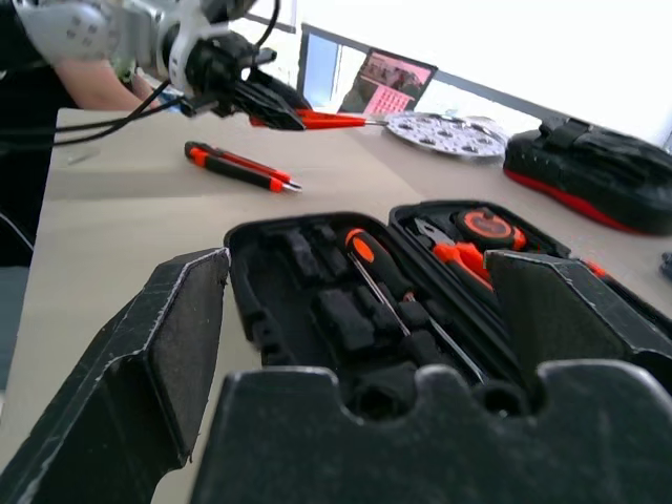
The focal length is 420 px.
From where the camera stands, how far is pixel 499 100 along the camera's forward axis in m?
0.955

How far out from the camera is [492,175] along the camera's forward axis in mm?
586

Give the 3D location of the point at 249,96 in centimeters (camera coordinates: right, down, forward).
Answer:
(-6.9, -12.8, 35.3)

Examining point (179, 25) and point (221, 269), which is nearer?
point (221, 269)

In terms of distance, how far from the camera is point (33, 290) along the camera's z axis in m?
0.278

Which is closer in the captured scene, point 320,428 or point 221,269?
point 320,428

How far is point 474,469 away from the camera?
0.041 m

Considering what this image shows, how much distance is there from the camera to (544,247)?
37.1 centimetres

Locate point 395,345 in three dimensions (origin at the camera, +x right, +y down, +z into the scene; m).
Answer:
(0.039, 0.060, 0.251)

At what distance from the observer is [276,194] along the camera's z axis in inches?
17.12

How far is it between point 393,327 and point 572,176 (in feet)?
1.267

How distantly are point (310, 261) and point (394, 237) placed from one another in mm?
77

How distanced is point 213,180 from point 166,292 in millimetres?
393

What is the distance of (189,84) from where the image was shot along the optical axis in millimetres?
352

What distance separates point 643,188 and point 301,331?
0.457m

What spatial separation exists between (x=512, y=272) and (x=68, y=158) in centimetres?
47.8

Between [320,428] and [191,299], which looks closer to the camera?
[320,428]

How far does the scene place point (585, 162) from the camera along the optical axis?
514mm

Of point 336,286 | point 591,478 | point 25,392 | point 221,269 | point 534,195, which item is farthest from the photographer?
point 534,195

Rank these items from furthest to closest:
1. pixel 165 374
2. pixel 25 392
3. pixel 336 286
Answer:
pixel 336 286
pixel 25 392
pixel 165 374

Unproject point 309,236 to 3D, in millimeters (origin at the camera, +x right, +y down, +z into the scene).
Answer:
(-18, -8, 340)

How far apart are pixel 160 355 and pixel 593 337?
0.216 feet

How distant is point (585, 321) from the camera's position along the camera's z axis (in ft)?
0.214
